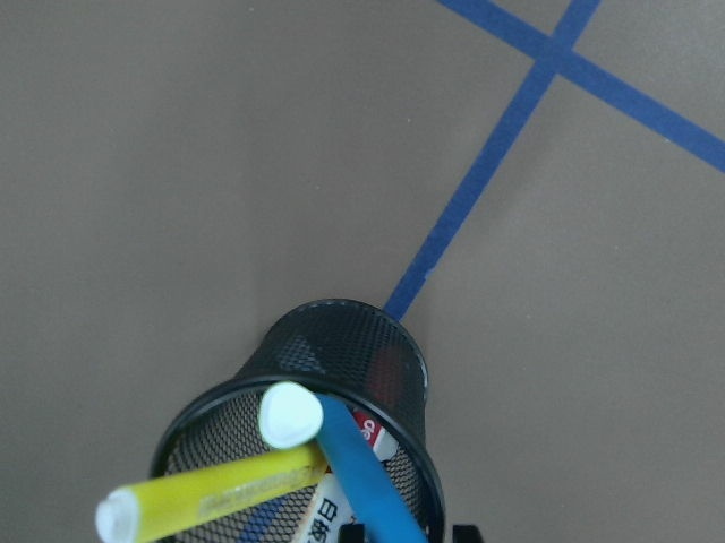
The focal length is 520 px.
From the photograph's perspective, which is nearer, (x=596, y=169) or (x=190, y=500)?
(x=190, y=500)

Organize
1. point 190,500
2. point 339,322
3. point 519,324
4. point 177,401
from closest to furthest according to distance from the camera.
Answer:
point 190,500 → point 339,322 → point 519,324 → point 177,401

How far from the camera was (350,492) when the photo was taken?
155mm

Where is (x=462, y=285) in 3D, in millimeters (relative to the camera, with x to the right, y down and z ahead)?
(44, 7, 230)

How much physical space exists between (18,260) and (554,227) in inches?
9.77

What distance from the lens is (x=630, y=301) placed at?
0.733ft

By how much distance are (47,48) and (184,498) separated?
20.1 centimetres

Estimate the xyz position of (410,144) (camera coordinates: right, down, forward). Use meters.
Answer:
(0.020, -0.053, 0.220)

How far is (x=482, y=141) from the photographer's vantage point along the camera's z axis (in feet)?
0.711

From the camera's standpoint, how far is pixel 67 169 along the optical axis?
23.8cm

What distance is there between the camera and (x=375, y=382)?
0.549ft

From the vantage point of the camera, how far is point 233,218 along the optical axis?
0.234m

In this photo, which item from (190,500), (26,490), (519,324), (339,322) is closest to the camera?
(190,500)

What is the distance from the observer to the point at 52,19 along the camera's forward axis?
0.736 feet

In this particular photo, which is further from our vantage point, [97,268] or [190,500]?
[97,268]

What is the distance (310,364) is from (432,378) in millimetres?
91

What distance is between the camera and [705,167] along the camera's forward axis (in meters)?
0.210

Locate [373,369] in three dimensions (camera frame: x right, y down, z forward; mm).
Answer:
(3, 34, 177)

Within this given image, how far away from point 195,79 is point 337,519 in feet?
0.602

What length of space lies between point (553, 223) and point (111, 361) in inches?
8.52

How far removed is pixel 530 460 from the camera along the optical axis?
0.798 feet

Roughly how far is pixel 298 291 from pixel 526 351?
10.6 cm

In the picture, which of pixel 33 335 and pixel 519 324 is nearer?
pixel 519 324
